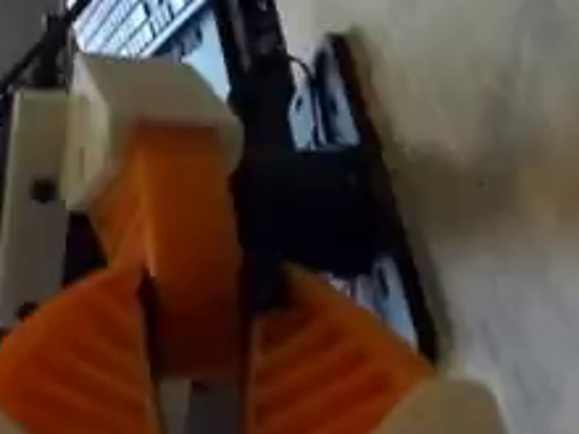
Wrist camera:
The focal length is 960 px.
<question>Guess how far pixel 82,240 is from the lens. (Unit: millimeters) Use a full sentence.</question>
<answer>In this image, the depth of pixel 82,240 is roughly 289 millimeters.</answer>
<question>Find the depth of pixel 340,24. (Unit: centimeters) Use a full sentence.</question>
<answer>The camera sees pixel 340,24 at a depth of 55.8 centimeters.</answer>
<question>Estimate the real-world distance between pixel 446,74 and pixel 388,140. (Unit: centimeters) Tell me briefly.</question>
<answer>Straight-line distance, pixel 446,74 to pixel 388,140: 5.9 centimeters.</answer>
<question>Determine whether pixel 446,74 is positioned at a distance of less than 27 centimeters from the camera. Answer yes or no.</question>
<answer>no</answer>
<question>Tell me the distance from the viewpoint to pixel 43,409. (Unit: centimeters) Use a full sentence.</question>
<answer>The camera is separated from pixel 43,409 by 15.9 centimeters.</answer>
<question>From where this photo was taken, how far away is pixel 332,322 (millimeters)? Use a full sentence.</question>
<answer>The distance between the lens and pixel 332,322 is 179 millimeters.</answer>
